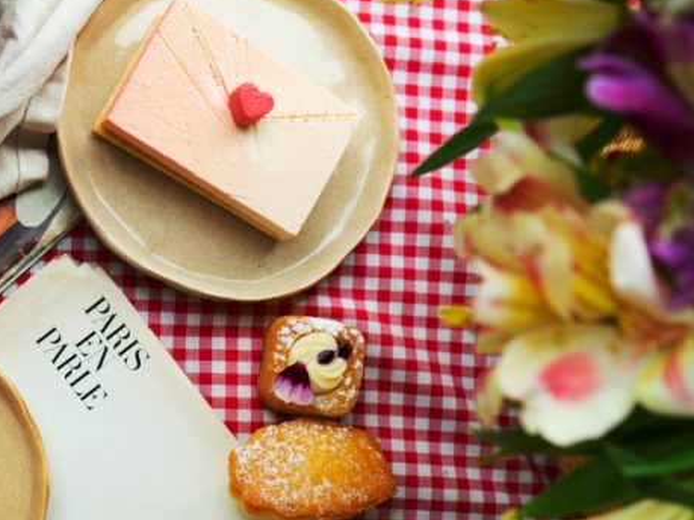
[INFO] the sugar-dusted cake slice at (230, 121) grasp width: 7 centimetres
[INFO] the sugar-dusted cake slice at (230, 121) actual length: 10 centimetres
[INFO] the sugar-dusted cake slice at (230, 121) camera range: 83 centimetres
